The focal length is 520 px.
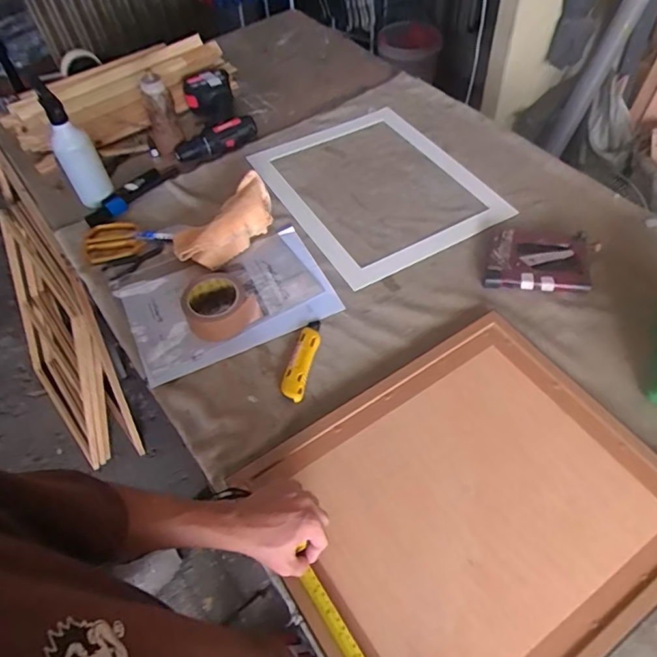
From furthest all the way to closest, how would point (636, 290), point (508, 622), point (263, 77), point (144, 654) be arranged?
point (263, 77), point (636, 290), point (508, 622), point (144, 654)

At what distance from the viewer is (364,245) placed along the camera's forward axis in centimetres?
95.5

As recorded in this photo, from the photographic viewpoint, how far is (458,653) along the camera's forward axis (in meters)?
0.562

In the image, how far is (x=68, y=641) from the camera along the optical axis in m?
0.282

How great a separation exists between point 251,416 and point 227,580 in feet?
2.799

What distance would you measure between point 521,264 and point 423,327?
21.2cm

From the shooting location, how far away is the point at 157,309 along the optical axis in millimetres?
869

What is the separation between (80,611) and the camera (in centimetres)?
30.8

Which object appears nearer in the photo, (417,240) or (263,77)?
(417,240)

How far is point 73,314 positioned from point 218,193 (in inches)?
16.66

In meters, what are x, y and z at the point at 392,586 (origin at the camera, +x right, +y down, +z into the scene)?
(0.074, 0.301, 0.605)

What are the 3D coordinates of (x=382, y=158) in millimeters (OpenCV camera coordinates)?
(118, -372, 1136)

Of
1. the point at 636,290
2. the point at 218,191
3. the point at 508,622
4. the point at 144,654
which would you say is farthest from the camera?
the point at 218,191

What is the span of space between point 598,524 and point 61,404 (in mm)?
1629

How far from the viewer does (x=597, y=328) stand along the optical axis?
824 millimetres

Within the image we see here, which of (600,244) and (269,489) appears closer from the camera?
(269,489)

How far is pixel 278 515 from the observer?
553 mm

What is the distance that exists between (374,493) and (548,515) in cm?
21.7

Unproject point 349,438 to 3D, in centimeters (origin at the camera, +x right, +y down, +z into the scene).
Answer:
(2.8, 15.2, 71.4)

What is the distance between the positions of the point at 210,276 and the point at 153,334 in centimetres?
13.4

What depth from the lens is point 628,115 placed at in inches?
61.42

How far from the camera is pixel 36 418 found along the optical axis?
1.725m
